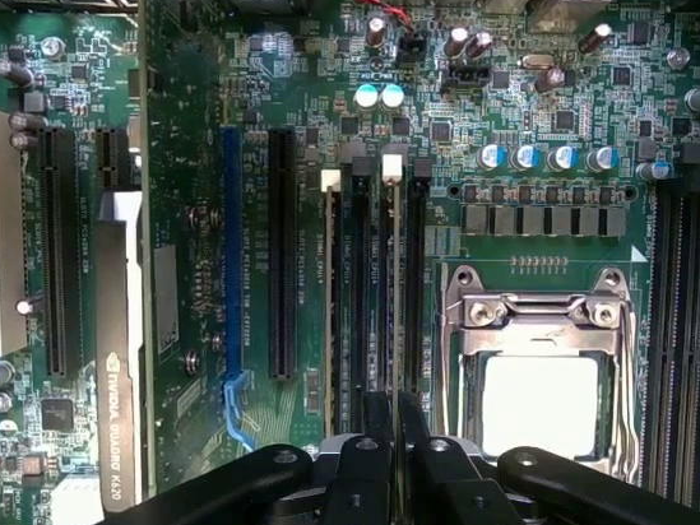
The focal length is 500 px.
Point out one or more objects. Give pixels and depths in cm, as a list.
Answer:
- green motherboard [546,108]: 18.3 cm
- silver processor socket [539,325]: 18.4 cm
- white latch [392,168]: 16.7 cm

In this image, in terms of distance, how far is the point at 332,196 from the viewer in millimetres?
164

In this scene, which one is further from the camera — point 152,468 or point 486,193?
point 486,193

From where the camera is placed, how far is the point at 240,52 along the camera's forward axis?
181 mm

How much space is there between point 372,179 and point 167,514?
0.411ft

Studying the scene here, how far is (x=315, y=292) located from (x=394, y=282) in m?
0.03

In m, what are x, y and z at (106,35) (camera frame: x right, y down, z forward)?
(-0.089, -0.083, 0.180)

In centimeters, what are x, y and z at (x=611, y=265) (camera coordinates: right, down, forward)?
(9.9, 0.1, 18.8)

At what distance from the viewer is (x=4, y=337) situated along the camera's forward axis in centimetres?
17.5

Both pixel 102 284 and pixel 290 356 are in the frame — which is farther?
pixel 290 356

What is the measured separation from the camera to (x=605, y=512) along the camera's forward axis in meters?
0.09

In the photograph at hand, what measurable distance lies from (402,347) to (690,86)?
145 mm

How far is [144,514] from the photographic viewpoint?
8.4 cm

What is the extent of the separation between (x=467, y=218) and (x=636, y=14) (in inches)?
3.87

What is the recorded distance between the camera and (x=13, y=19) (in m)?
0.18

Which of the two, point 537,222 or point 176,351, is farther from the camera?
point 537,222

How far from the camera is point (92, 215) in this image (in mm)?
185

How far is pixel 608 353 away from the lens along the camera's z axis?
0.19 m
